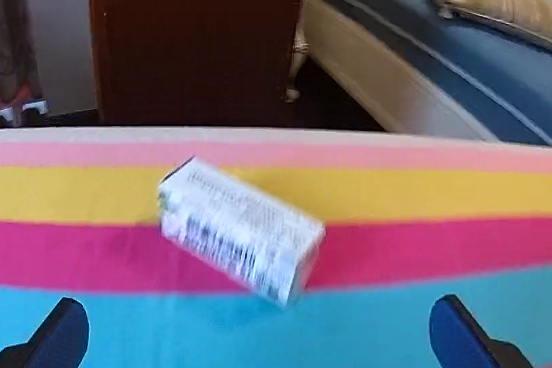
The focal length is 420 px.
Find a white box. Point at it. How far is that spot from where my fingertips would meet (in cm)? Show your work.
Where the fingertips would meet: at (259, 294), depth ≈ 13.1 cm
White box: at (262, 242), depth ≈ 17.1 cm
Forward = object depth − fingertip depth = 17.1 − 13.1 = 4.0 cm
Right of the fingertips ≈ 0.1 cm
Down from the fingertips ≈ -1.1 cm
Total distance = √(forward² + right² + down²) = √(4.0² + 0.1² + (-1.1)²) = 4.1 cm
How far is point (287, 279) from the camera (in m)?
0.173
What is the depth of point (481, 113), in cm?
92.5
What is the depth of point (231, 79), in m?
0.551
